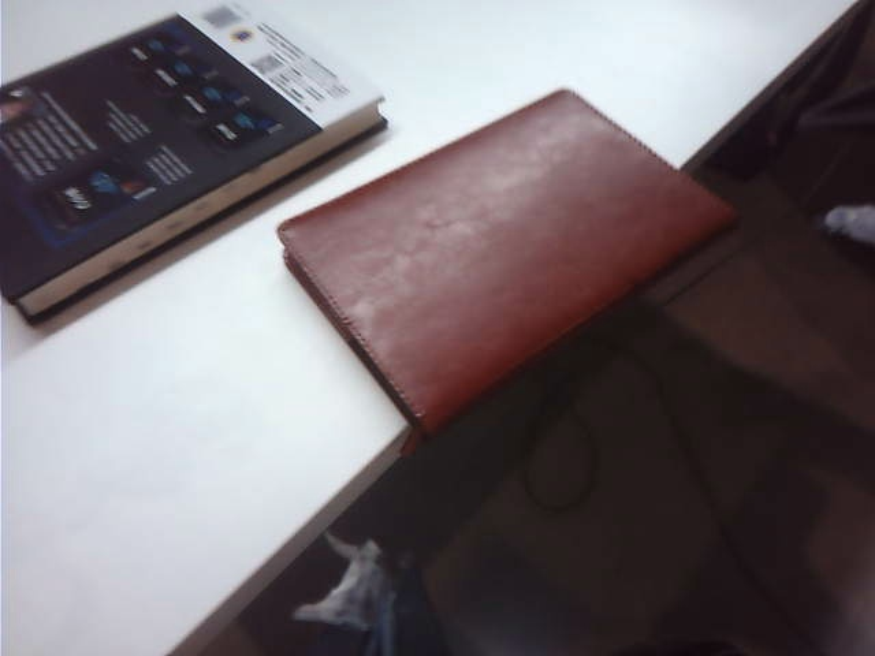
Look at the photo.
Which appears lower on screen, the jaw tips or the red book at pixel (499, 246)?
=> the jaw tips
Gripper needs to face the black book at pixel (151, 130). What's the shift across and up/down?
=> 0.174 m left and 0.002 m up
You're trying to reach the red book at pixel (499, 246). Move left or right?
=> right
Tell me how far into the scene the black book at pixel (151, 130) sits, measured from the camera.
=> roughly 0.377 m
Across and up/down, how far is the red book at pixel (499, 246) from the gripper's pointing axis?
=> 0.034 m right and 0.043 m down
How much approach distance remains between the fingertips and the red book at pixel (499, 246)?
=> roughly 0.249 m
